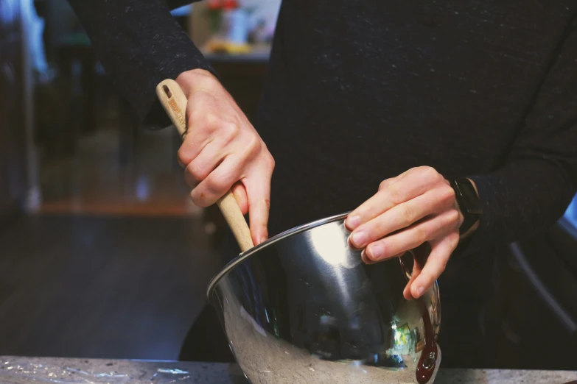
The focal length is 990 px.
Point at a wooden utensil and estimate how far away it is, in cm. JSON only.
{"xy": [180, 123], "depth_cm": 101.1}
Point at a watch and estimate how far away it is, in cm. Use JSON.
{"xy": [466, 202], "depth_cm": 105.2}
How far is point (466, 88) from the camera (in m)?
1.232
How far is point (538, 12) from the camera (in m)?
1.181
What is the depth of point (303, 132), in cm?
130.7
